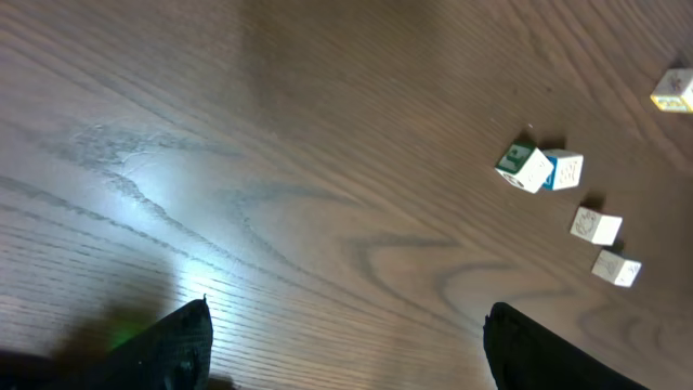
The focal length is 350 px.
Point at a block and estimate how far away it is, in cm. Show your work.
Pixel: (596, 226)
Edges: (591, 242), (599, 213)
Size in pixels = sqrt((599 - 591)^2 + (242 - 213)^2) = 30 px
True size ≈ 3.0 cm
Depth = focal length * true size / size in pixels = 350 * 3.0 / 30 = 35.0 cm
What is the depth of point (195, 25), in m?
0.219
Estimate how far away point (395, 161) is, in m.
0.292
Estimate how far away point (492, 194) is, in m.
0.334
